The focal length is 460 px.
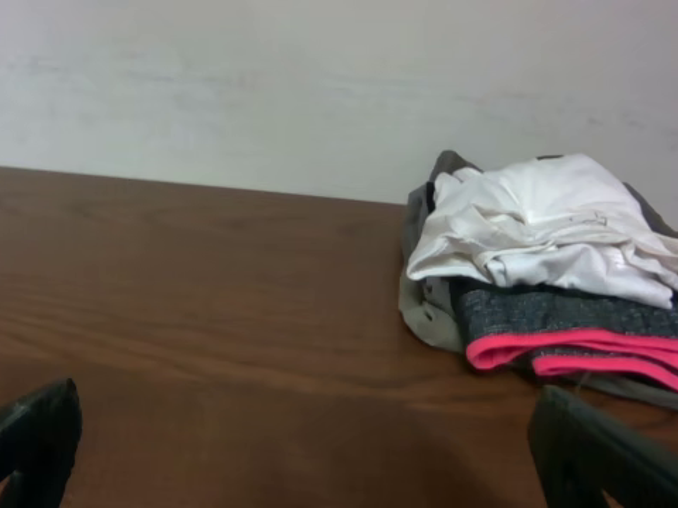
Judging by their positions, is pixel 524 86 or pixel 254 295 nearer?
pixel 254 295

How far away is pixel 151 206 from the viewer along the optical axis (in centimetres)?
55.1

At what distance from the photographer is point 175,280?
422 mm

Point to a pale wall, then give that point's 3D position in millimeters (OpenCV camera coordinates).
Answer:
(281, 86), at (-71, -205, 557)

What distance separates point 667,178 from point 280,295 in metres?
0.505

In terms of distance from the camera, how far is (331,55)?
0.538m

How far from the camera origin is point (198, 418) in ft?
0.964

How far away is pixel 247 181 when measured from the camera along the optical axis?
24.35 inches

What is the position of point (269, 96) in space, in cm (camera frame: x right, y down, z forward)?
(-8.8, -19.6, 56.4)

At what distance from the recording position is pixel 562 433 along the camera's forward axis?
8.8 cm

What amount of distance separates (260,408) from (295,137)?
37.9 centimetres

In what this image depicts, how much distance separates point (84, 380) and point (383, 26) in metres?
0.467

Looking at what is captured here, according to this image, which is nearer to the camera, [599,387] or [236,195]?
[599,387]

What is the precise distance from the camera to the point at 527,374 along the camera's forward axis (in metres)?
0.362

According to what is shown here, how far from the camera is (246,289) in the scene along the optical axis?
1.379 ft

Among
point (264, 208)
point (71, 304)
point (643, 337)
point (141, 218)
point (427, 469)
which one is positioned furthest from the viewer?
point (264, 208)

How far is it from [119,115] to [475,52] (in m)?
0.450

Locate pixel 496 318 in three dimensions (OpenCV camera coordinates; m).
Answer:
(0.105, 0.043, 0.315)
